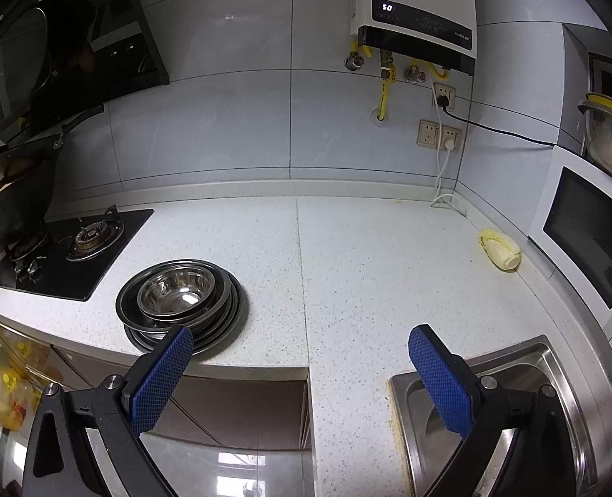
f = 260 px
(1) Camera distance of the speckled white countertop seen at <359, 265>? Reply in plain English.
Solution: The z-distance from the camera to the speckled white countertop seen at <359, 265> is 19.1 inches.
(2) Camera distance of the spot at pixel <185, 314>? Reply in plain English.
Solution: The z-distance from the camera to the spot at pixel <185, 314> is 11.8 inches.
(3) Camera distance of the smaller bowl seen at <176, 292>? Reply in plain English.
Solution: The z-distance from the camera to the smaller bowl seen at <176, 292> is 14.9 inches.
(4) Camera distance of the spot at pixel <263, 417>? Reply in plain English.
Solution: The z-distance from the camera to the spot at pixel <263, 417> is 17.6 inches.
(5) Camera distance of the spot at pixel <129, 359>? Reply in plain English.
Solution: The z-distance from the camera to the spot at pixel <129, 359> is 11.6 inches.
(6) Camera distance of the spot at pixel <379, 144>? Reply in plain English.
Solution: The z-distance from the camera to the spot at pixel <379, 144> is 27.1 inches.
